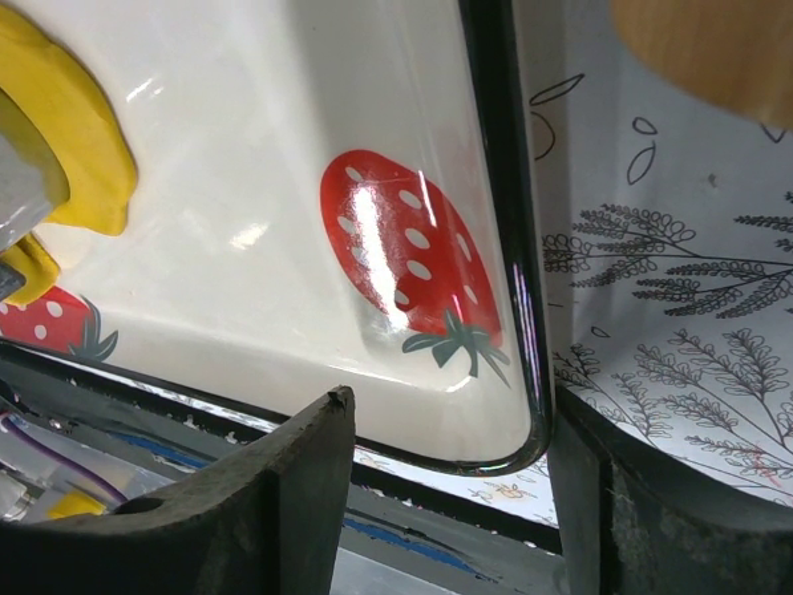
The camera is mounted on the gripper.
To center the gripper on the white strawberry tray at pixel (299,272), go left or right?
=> left
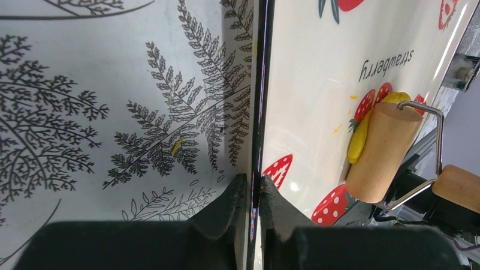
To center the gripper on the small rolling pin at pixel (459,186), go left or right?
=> right
